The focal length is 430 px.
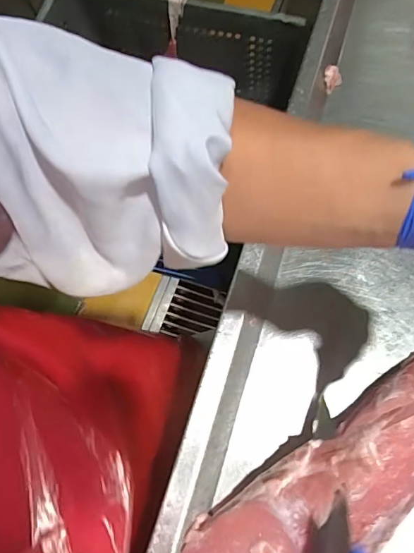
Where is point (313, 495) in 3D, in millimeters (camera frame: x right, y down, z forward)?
(98, 198, 393)

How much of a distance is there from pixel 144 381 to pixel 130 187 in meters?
0.481

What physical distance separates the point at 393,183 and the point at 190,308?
122.4 centimetres

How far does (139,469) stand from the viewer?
539 mm

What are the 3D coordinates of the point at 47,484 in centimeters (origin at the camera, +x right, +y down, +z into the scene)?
(-9.9, 13.0, 28.5)

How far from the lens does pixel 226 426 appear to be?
1.578 feet

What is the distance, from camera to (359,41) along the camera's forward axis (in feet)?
2.063

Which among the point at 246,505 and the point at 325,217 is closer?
the point at 325,217

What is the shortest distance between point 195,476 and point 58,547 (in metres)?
0.200

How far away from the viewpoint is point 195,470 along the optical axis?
0.459 m

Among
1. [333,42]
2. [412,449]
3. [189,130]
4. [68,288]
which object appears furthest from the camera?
[333,42]

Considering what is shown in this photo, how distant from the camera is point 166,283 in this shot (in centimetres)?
139.5

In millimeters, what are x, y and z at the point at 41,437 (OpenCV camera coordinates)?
(-107, 105, 296)

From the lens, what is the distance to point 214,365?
1.599 ft

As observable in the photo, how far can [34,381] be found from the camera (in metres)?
0.317

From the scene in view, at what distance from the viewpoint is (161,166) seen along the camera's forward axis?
0.204 meters

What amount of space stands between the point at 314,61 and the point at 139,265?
0.499 metres

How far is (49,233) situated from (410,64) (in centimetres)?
62.7

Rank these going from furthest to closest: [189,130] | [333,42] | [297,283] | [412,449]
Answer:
1. [333,42]
2. [297,283]
3. [412,449]
4. [189,130]

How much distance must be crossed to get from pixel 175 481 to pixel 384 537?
0.686ft

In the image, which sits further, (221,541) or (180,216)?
(221,541)

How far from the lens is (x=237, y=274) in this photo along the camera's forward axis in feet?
1.686

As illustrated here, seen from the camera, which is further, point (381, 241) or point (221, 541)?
point (221, 541)
